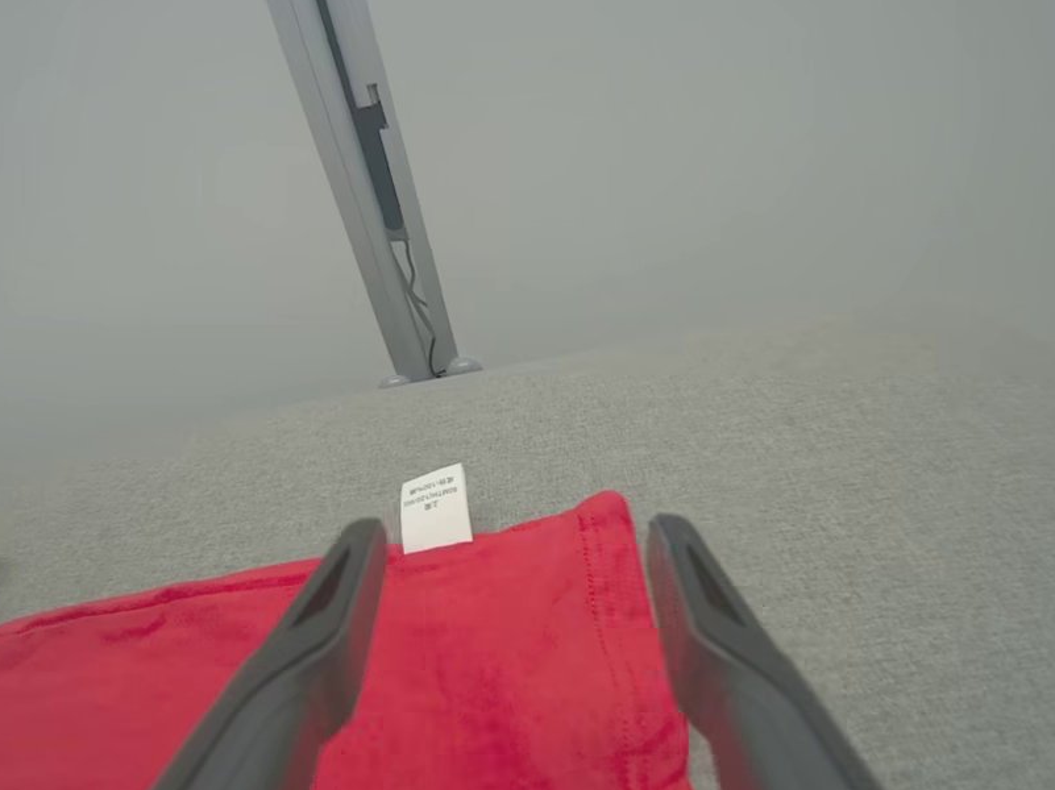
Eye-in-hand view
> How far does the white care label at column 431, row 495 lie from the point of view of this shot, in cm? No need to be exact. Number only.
24
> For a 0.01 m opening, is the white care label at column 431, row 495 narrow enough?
no
